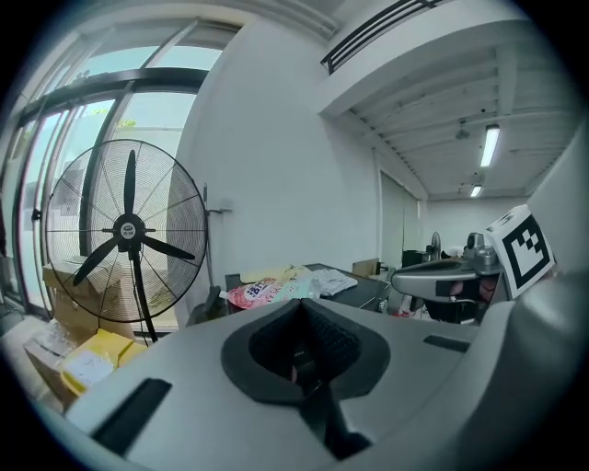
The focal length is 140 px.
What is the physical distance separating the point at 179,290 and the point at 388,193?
3.203m

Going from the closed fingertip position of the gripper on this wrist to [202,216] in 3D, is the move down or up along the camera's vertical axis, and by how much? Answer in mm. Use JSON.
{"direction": "up", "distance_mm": 145}

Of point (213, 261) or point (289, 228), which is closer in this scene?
point (213, 261)

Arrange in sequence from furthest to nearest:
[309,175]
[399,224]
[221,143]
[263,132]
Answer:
[399,224], [309,175], [263,132], [221,143]

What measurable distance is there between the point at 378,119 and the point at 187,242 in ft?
7.988

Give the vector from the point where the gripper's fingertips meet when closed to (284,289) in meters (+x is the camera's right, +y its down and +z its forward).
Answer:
(-0.037, 0.093, 0.243)

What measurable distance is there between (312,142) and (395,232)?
2.567 m

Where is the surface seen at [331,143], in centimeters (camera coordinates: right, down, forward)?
(38.0, -95.6, 130.3)

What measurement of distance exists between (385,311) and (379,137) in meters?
2.512

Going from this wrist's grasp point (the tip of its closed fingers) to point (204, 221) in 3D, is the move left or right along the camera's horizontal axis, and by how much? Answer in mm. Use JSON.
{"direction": "left", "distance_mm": 491}

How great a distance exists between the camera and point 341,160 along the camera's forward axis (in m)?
1.390

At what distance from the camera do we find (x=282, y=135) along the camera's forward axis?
3.287 feet

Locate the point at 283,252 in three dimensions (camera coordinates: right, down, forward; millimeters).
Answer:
(-92, 144, 1060)

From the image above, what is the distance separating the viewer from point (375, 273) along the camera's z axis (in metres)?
1.700

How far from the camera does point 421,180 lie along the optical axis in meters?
3.051

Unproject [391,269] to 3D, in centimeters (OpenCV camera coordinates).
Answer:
(195.0, 71.9, 247.0)

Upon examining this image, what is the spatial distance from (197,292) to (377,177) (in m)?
2.447

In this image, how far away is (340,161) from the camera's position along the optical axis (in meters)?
1.373

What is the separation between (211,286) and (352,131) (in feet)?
7.265

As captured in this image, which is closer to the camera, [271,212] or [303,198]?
[271,212]

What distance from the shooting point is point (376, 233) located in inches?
72.52

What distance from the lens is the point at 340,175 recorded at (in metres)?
1.373

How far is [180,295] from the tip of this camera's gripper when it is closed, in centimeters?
74.6

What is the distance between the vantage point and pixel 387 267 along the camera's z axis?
2.404 m

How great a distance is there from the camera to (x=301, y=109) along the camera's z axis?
1.082 m

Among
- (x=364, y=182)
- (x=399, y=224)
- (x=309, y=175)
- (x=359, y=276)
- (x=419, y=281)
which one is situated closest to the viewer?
(x=419, y=281)

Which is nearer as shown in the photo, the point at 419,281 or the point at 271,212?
the point at 419,281
